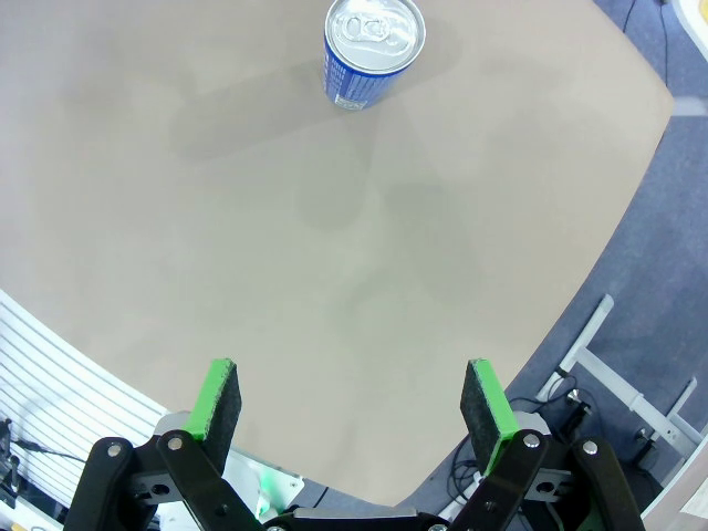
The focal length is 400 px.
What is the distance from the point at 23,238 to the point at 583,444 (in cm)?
46.7

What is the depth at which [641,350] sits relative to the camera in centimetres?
148.0

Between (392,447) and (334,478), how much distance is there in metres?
0.076

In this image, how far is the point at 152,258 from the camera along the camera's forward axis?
33.3 cm

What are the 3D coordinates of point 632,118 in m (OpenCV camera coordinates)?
(0.295, -0.165, 0.336)

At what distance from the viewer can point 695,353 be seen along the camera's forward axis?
1.533 meters

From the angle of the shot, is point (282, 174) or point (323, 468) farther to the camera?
point (323, 468)

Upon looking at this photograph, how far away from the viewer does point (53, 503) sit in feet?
1.868

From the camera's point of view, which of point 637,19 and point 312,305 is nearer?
point 312,305

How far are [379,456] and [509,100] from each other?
15.14 inches

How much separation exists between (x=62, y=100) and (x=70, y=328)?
0.751 feet

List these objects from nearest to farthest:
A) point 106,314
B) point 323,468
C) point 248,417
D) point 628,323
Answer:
point 106,314 → point 248,417 → point 323,468 → point 628,323

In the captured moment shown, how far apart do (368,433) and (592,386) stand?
1503 millimetres

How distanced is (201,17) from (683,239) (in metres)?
1.911

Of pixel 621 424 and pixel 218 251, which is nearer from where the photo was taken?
pixel 218 251

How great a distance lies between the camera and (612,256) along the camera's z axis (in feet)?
4.384

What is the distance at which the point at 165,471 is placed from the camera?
83 mm

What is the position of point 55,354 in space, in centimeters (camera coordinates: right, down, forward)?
(-44.8, 12.2, 47.7)

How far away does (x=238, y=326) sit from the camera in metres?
0.357

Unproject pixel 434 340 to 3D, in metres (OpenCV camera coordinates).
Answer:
(0.075, 0.064, 0.377)

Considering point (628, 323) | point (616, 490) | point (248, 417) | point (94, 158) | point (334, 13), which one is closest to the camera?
point (616, 490)

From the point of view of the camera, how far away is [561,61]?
0.316 metres

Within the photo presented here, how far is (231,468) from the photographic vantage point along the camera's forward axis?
0.523 m
